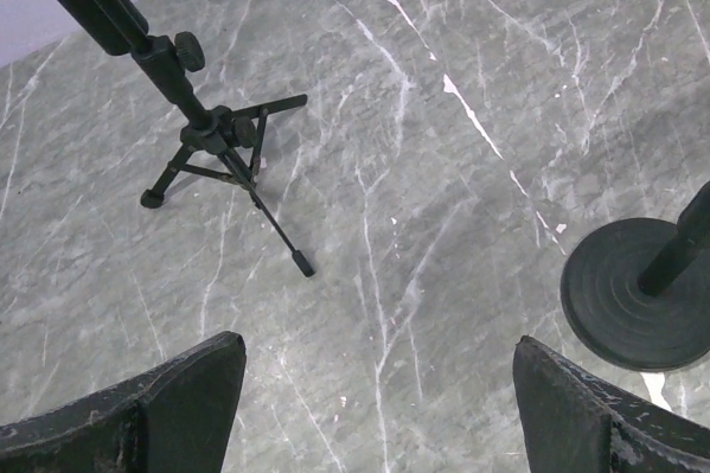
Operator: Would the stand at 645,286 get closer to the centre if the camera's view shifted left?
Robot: no
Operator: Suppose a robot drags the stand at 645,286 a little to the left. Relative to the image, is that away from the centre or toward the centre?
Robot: toward the centre
